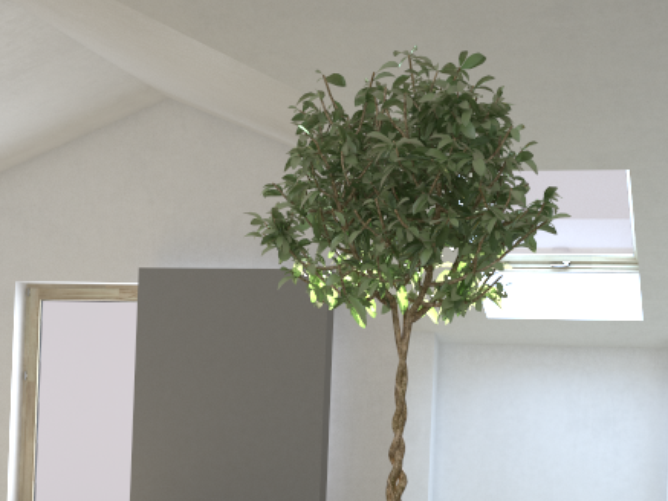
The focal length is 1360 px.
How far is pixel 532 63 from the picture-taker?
22.3ft

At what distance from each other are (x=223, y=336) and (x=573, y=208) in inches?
132

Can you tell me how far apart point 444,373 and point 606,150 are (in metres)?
2.86

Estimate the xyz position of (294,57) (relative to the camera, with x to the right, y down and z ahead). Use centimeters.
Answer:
(-20, -96, 702)

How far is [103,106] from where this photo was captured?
11.3m

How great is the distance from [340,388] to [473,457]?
1.58m

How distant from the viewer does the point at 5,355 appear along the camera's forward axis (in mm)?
11685

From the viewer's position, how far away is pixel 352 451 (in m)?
10.7

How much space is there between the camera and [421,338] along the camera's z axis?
9655 millimetres

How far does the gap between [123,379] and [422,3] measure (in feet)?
19.6

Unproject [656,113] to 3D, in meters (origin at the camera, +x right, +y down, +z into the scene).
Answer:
(1.63, -0.68, 7.00)

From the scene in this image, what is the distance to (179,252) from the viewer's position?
37.3 ft

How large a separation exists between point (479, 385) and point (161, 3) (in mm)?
4035

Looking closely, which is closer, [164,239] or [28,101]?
[28,101]

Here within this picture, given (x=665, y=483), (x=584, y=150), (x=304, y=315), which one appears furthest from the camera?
(x=304, y=315)

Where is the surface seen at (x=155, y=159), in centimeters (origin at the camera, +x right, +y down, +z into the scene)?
(-149, -74, 1153)

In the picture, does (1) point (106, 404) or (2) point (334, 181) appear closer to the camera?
(2) point (334, 181)

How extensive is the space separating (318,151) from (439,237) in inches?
15.4

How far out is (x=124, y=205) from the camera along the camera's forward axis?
1155 cm

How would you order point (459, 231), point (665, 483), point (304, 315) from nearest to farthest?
point (459, 231)
point (665, 483)
point (304, 315)

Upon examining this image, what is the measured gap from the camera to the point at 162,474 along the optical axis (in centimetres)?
1081

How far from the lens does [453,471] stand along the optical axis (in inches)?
379

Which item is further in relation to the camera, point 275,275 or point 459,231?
point 275,275
